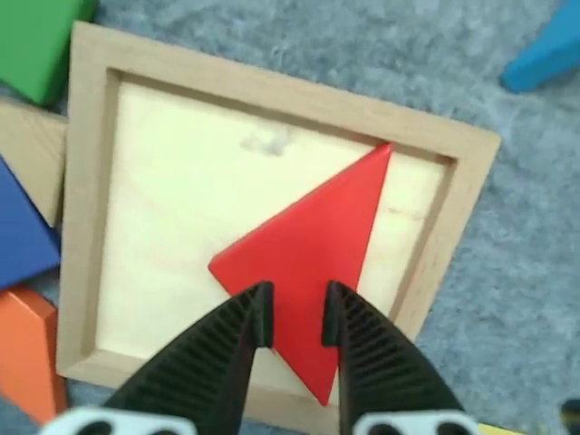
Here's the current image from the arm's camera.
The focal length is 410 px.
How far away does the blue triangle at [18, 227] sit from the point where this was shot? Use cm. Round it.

Maybe 13 cm.

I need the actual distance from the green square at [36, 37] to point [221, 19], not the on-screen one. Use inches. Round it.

Approximately 2 in.

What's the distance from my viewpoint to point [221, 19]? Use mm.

About 115 mm from the camera.

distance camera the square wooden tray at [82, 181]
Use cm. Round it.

Around 12 cm.

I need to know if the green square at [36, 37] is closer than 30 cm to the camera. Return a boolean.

true

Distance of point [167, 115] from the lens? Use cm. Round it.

Close to 12 cm.

